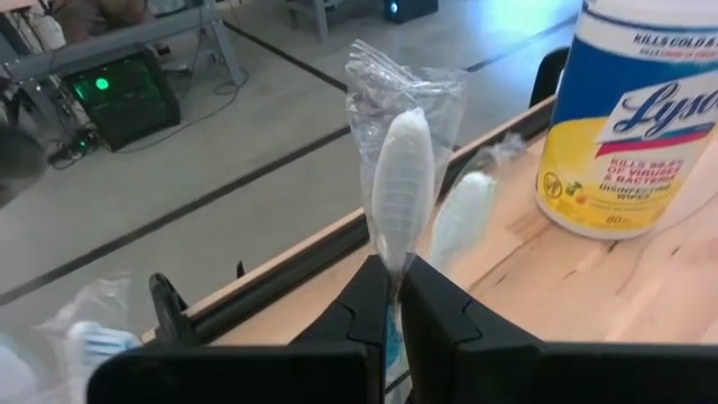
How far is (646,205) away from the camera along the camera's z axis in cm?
28.6

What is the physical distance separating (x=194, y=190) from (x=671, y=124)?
200.7cm

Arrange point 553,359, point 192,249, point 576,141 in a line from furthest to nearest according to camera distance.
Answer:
1. point 192,249
2. point 576,141
3. point 553,359

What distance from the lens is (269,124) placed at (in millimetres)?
2354

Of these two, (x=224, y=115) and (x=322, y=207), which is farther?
(x=224, y=115)

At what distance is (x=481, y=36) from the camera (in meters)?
3.01

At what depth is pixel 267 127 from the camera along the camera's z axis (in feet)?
7.61

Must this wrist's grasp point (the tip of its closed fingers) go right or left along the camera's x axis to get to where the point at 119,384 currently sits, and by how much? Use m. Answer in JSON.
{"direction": "left", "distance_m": 0.034}

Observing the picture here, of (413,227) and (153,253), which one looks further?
(153,253)

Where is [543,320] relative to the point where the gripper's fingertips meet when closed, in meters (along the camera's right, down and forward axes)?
(0.129, 0.069, 0.165)

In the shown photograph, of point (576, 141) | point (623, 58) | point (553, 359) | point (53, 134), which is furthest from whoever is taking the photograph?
point (53, 134)

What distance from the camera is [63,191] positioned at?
81.36 inches

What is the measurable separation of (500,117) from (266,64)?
6.705ft

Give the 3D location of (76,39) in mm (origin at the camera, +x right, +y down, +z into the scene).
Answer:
(-1801, -1049, 2274)

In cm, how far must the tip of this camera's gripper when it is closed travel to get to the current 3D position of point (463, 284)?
21.7

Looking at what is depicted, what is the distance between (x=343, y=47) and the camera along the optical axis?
10.473 ft

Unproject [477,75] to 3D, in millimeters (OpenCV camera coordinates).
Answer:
(805, -899, 2509)

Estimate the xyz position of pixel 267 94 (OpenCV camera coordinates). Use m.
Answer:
(-0.694, -0.819, 2.686)

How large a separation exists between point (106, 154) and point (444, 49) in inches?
100.69

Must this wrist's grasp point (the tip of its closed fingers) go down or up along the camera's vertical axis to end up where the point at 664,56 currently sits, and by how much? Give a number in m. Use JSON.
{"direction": "up", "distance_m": 0.108}

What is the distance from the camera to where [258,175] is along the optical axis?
76.70 inches

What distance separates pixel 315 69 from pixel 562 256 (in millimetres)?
2887

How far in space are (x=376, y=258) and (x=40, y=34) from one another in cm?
301.4

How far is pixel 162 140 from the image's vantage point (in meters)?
2.36

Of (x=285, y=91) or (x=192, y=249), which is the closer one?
(x=192, y=249)

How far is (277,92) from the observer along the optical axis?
268.1 centimetres

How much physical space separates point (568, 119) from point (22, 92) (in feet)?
12.46
